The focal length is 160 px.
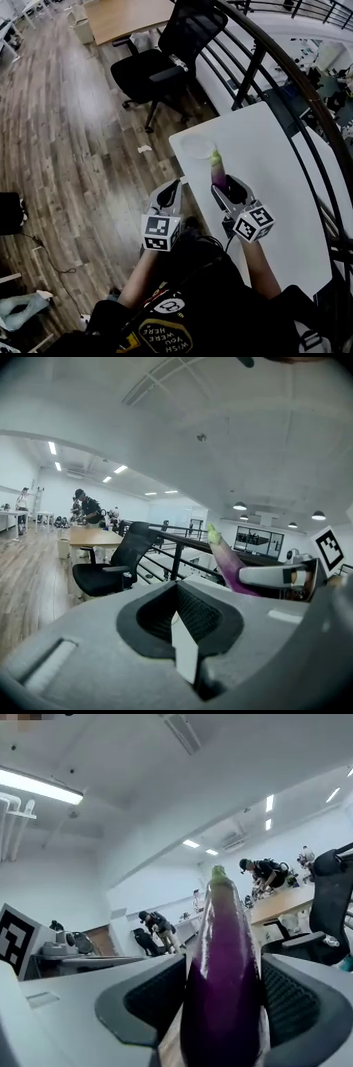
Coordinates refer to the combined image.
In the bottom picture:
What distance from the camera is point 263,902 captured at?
193.8cm

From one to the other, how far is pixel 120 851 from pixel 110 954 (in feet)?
6.62

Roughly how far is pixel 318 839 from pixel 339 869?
5470 mm

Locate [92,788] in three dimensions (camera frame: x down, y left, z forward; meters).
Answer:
(-1.574, 1.447, 2.230)

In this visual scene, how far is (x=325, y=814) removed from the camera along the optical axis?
3.59 m

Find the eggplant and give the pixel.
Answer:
[223, 995]

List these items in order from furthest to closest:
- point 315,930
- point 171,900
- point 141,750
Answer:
point 171,900 → point 141,750 → point 315,930

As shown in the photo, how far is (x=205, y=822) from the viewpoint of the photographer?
84.75 inches

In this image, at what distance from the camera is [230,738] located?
5.638 ft

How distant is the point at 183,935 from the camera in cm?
525.0

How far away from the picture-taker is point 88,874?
330.6cm

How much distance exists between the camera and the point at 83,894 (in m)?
3.09

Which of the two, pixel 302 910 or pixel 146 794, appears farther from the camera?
pixel 146 794

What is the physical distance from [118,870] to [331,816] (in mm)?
7130

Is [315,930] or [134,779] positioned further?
[134,779]

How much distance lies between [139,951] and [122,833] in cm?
249.8

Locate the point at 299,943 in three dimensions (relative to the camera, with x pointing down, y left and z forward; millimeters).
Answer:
(291, -595, 605)

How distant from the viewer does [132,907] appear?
12.430 ft
